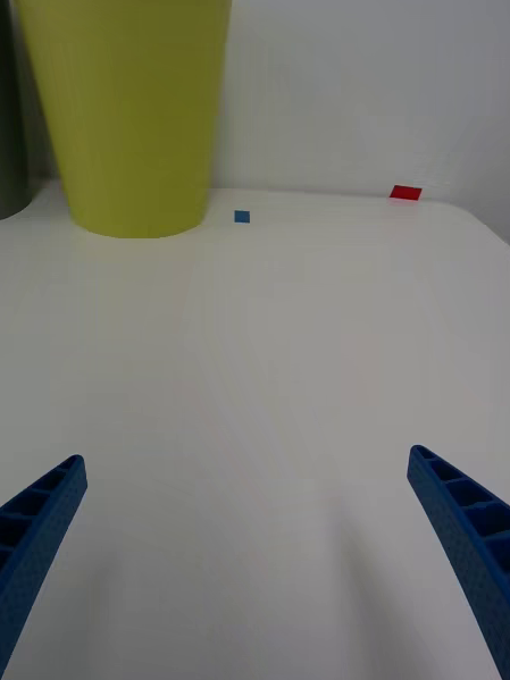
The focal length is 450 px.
Query: For this image, determine the depth of pixel (x=195, y=385). Tell me briefly.
Result: Pixel (x=195, y=385) has a depth from the camera of 29.8 cm.
Query: Tell me: pixel (x=59, y=328) or pixel (x=211, y=59), which is nearer the camera? Tell me briefly.
Result: Between pixel (x=59, y=328) and pixel (x=211, y=59), the one that comes first in depth is pixel (x=59, y=328).
Query: How far apart are pixel (x=411, y=280) and pixel (x=248, y=50) in real space, point to point? Tell me briefly.
Result: The direct distance between pixel (x=411, y=280) and pixel (x=248, y=50) works out to 34.1 cm.
Query: does pixel (x=493, y=374) sit closer to the lens than pixel (x=248, y=50) does
Result: yes
Query: What's the straight distance from pixel (x=211, y=59) over to pixel (x=493, y=374)? Tell me briefly.
Result: The vector from pixel (x=211, y=59) to pixel (x=493, y=374) has a length of 36.2 cm.
Query: Say the depth of pixel (x=207, y=184). Tell me briefly.
Result: The camera is separated from pixel (x=207, y=184) by 50.6 cm.
